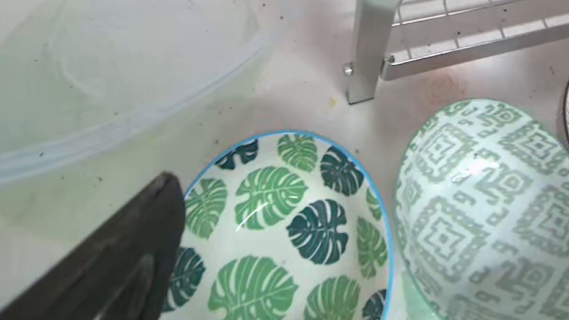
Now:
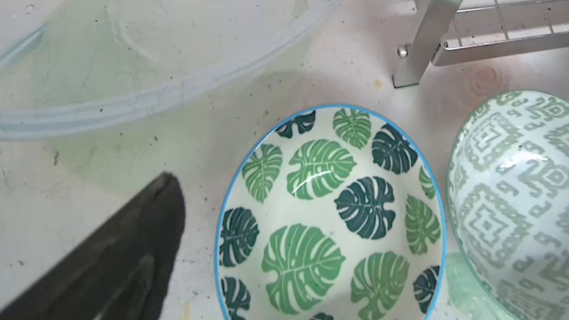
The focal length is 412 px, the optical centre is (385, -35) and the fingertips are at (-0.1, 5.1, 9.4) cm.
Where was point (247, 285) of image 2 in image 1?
out of view
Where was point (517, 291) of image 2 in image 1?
[471, 305]
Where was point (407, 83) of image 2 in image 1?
[362, 98]
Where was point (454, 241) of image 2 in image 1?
[401, 262]
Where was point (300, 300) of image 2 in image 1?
out of view
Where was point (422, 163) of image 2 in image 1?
[368, 183]
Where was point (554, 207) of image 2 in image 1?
[511, 213]
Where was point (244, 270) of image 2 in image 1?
[186, 313]
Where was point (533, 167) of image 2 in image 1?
[489, 174]
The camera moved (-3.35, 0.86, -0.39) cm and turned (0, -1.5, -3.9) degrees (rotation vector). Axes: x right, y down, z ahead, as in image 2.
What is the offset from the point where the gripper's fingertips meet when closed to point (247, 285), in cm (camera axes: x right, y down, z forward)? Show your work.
Match in image 1: out of view, so can't triangulate
Estimated depth ≈ 21.8 cm
Right of the camera ≈ -7.3 cm
Down from the camera ≈ 15.9 cm
From the fingertips = (right, down, depth) − fingertips = (-7.3, 15.9, 21.8) − (-0.1, 5.1, 9.4) = (-7.2, 10.8, 12.4) cm
Between the fingers? no
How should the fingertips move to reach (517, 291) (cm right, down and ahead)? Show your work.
Match in image 1: (471, 305)
Lens distortion: small
Corrected for the turn = (471, 305) rotated by (0, 1.5, 3.9) degrees = (459, 312)
Parallax in x = 459 − 517 = -58 px
Pixels from centre = 459 − 385 = 74 px
Depth = (focal length × move right − pixels from centre × move ahead) ÷ parallax = (412 × (-3.35) − 74 × (-0.39)) ÷ (-58) = (-1380.2 − (-28.86)) ÷ (-58) = -1351.34 ÷ (-58) = 23.3 cm
Right of the camera ≈ 7.5 cm
Down from the camera ≈ 17.3 cm
From the fingertips = (right, down, depth) − fingertips = (7.5, 17.3, 23.3) − (-0.1, 5.1, 9.4) = (7.6, 12.2, 13.9) cm
Between the fingers? no
